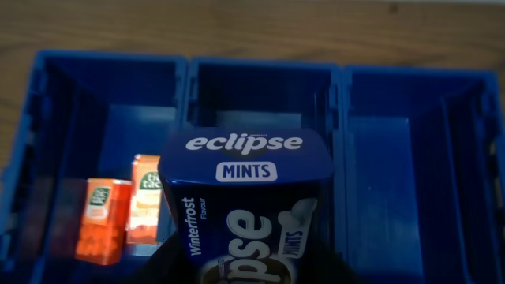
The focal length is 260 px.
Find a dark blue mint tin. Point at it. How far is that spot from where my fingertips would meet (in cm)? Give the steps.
Where the fingertips would meet: pixel (251, 224), depth ≈ 9.9 cm
Dark blue mint tin: pixel (245, 189), depth ≈ 5.3 cm
Forward = object depth - fingertip depth = 5.3 - 9.9 = -4.6 cm
Right of the fingertips ≈ -0.1 cm
Down from the fingertips ≈ -2.1 cm
Distance = √(forward² + right² + down²) = √((-4.6)² + (-0.1)² + (-2.1)²) = 5.1 cm
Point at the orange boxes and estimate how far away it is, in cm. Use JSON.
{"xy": [118, 209], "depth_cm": 19.7}
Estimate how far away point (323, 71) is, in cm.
16.9
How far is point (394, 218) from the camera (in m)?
0.222
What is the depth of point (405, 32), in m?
0.270
